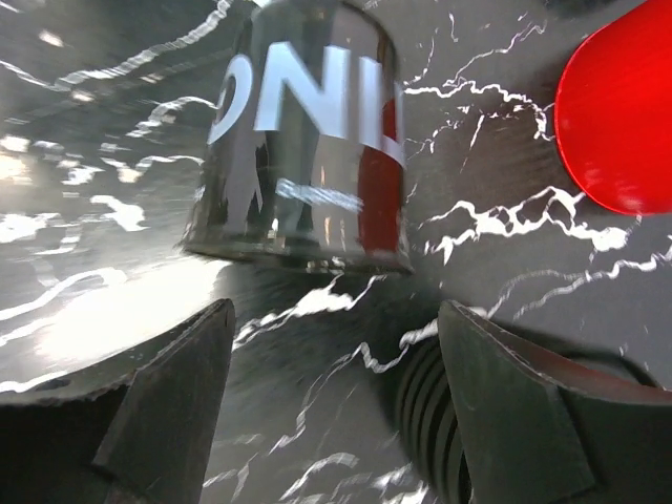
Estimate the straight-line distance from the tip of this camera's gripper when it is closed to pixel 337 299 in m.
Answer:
0.06

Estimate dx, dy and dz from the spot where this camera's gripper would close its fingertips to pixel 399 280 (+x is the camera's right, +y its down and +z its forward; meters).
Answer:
(0.032, -0.007, 0.061)

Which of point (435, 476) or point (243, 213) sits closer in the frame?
point (243, 213)

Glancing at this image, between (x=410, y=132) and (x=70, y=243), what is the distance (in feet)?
0.56

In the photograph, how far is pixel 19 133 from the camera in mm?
181

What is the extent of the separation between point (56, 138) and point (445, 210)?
0.613 feet

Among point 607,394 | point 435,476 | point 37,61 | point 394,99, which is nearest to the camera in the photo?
point 607,394

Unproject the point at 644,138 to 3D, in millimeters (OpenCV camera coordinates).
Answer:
(131, -51, 175)

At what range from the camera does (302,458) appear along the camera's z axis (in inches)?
8.21

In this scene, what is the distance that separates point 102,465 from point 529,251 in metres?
0.21

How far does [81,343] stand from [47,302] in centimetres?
2.4

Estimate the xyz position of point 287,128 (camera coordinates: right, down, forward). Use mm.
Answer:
(-16, -40, 127)

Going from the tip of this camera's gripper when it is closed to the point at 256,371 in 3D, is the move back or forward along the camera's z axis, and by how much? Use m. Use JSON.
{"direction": "forward", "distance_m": 0.053}

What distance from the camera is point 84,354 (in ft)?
0.62

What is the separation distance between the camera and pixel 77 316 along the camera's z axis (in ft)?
0.62

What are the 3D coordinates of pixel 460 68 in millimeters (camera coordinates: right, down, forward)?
(61, -96, 208)

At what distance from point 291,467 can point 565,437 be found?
6.83 inches

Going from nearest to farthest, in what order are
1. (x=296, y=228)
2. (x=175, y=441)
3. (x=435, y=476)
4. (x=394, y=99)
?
(x=175, y=441) → (x=296, y=228) → (x=394, y=99) → (x=435, y=476)

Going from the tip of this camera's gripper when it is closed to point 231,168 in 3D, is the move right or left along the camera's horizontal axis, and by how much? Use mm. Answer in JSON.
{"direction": "left", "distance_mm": 33}

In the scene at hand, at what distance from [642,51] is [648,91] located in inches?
0.71

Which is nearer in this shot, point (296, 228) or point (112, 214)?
point (296, 228)

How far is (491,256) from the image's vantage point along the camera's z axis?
0.22 metres

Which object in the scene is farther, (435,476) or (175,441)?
(435,476)

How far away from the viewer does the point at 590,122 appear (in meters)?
0.20

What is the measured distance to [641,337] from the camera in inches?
9.16

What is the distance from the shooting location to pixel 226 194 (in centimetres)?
12.9

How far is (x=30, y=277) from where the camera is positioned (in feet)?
0.61
